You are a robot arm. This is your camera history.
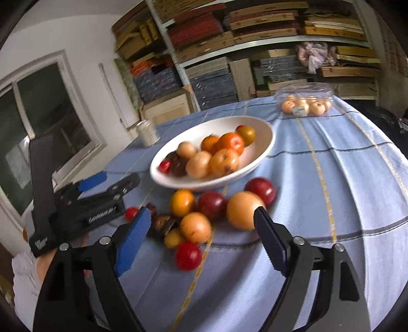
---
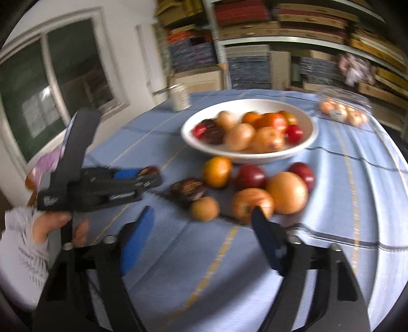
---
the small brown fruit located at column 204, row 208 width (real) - 33 millimetres
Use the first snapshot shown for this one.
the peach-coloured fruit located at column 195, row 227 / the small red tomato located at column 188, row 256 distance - 34 millimetres
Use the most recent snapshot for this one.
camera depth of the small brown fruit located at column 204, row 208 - 162 millimetres
